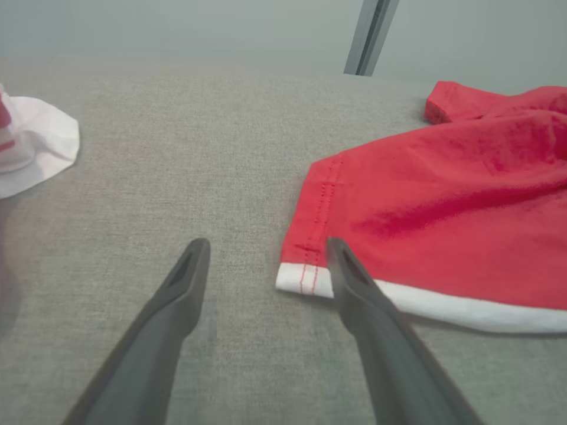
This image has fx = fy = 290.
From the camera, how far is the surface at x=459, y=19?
Depth: 60.6 cm.
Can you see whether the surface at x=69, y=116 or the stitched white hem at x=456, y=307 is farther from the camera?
Looks like the surface at x=69, y=116.
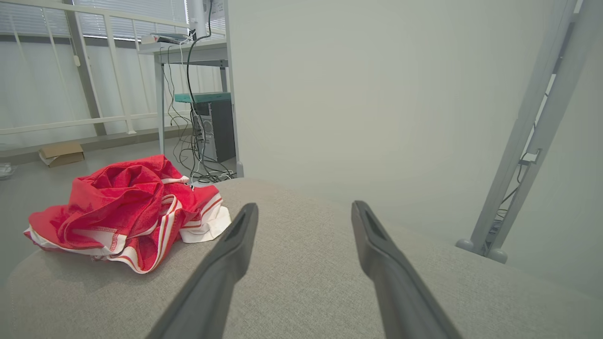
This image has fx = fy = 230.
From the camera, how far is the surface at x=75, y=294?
Depth: 26.3 cm.
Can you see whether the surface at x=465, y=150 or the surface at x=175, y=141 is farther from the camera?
Looks like the surface at x=175, y=141.
